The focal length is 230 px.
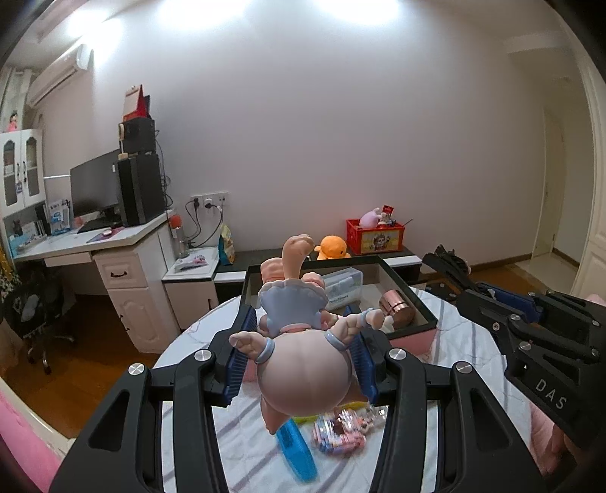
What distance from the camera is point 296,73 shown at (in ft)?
3.657

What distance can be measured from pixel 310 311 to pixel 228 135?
4.516 ft

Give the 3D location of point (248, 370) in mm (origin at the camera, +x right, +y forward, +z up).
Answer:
(-61, 263, -152)

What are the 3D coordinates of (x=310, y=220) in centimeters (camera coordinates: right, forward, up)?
(8.1, 146.7, 18.1)

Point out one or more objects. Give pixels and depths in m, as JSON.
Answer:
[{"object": "pink doll figurine", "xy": [303, 364], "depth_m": 0.078}]

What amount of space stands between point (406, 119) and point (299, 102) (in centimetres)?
73.0

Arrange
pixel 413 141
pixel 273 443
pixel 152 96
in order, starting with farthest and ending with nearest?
pixel 413 141, pixel 152 96, pixel 273 443

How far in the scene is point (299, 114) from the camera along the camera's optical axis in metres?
1.218

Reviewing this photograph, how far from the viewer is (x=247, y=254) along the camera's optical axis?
4.705ft

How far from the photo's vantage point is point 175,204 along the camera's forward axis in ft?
4.353

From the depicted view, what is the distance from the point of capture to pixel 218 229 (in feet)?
4.588

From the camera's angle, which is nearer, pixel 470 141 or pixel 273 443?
pixel 273 443

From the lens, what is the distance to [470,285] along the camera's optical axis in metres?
0.120

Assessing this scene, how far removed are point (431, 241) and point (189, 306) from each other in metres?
1.764

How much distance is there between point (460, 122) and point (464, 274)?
1935 millimetres

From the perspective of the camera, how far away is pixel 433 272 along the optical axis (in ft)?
5.675

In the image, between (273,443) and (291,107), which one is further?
(291,107)

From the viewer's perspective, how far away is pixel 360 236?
4.285 ft
